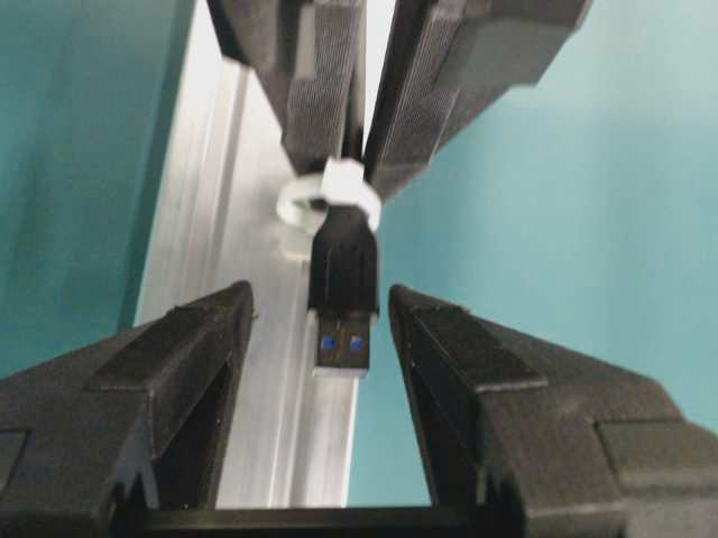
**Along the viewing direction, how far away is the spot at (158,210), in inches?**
7.6 in.

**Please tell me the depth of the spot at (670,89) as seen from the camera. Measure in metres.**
0.255 m.

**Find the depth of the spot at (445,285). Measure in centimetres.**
22.4 cm.

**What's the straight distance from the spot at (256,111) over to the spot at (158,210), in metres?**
0.040 m.

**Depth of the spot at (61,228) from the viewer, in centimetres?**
20.9 cm.

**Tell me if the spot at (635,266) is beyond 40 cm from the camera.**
No.

